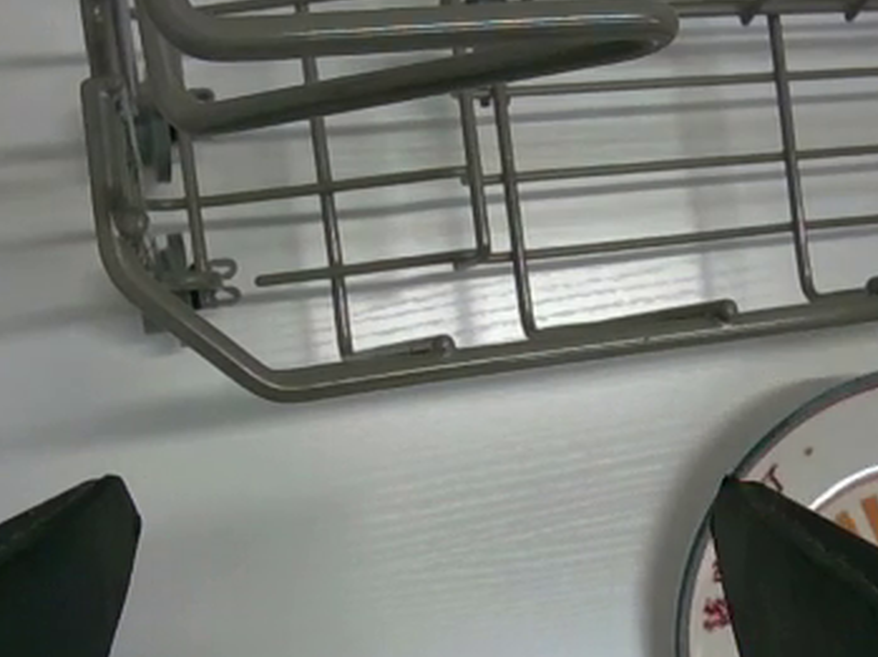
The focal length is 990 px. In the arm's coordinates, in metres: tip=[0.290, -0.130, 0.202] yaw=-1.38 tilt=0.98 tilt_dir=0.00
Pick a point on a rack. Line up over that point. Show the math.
Rack: pixel (439, 64)
Going straight down, the gripper lands at: (288, 479)
Offset right in the image: about -0.006 m (measured in the arm's xy plane; from this camera angle, the point appears right of the landing spot)
Offset up in the image: about 0.054 m
Image right, in the arm's axes = (cos(yaw), sin(yaw)) = (cos(-1.38), sin(-1.38)) = (0.190, -0.982)
Image up, in the arm's axes = (-sin(yaw), cos(yaw)) = (0.982, 0.190)
Move = offset right * image right + offset up * image up = -0.006 * (0.190, -0.982) + 0.054 * (0.982, 0.190) = (0.052, 0.016) m
New position = tip + move = (0.290, -0.130) + (0.052, 0.016) = (0.342, -0.114) m
Distance to move = sqrt(0.052^2 + 0.016^2) = 0.054 m
Already lined up (within 0.02 m)? 0.054 >= 0.02, so no
